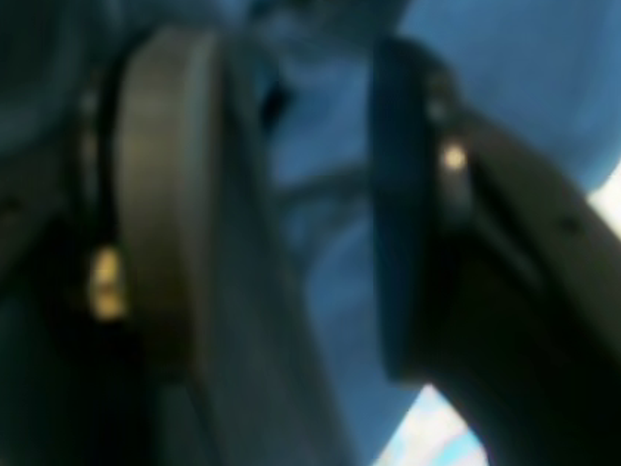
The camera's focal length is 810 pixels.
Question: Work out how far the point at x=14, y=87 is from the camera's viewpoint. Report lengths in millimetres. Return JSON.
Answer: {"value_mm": 143}

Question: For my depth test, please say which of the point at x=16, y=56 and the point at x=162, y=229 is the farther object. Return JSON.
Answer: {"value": "point at x=16, y=56"}

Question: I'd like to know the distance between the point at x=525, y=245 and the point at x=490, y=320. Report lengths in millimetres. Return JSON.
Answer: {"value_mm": 10}

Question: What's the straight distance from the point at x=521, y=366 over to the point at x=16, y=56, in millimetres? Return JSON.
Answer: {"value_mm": 106}

